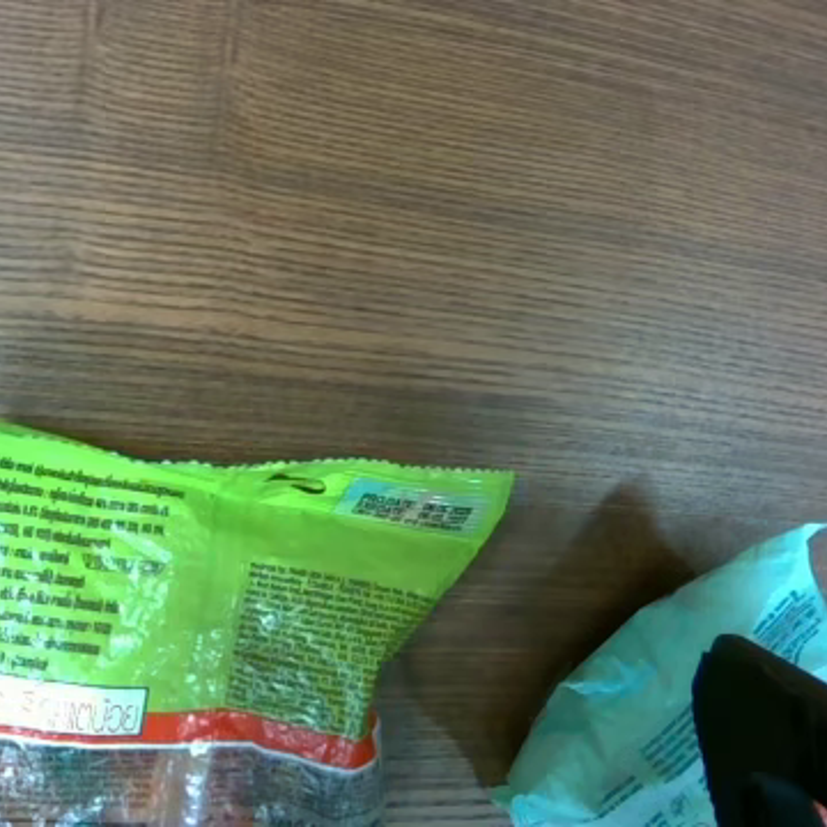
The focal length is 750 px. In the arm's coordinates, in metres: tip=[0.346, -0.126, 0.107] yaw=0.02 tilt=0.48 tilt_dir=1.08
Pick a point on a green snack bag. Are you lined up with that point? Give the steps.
Green snack bag: pixel (184, 600)
Spot straight below the gripper: (232, 537)
Offset right in the image: about -0.012 m
Offset up in the image: about -0.015 m
Image right, in the arm's axes = (cos(yaw), sin(yaw)) = (cos(0.02), sin(0.02)) = (1.000, 0.020)
Image up, in the arm's axes = (-sin(yaw), cos(yaw)) = (-0.020, 1.000)
Move = offset right * image right + offset up * image up = -0.012 * (1.000, 0.020) + (-0.015) * (-0.020, 1.000) = (-0.012, -0.015) m
Target = tip + move = (0.346, -0.126) + (-0.012, -0.015) = (0.334, -0.141) m
Distance to move = sqrt((-0.012)^2 + (-0.015)^2) = 0.019 m
Lined up (within 0.02 m)? 0.019 < 0.02, so yes
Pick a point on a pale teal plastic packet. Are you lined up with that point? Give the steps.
Pale teal plastic packet: pixel (609, 768)
Spot straight below the gripper: (232, 537)
Offset right in the image: about 0.108 m
Offset up in the image: about -0.071 m
Image right, in the arm's axes = (cos(yaw), sin(yaw)) = (cos(0.02), sin(0.02)) = (1.000, 0.020)
Image up, in the arm's axes = (-sin(yaw), cos(yaw)) = (-0.020, 1.000)
Move = offset right * image right + offset up * image up = 0.108 * (1.000, 0.020) + (-0.071) * (-0.020, 1.000) = (0.109, -0.069) m
Target = tip + move = (0.346, -0.126) + (0.109, -0.069) = (0.455, -0.195) m
Distance to move = sqrt(0.109^2 + (-0.069)^2) = 0.129 m
Lined up (within 0.02 m)? 0.129 >= 0.02, so no
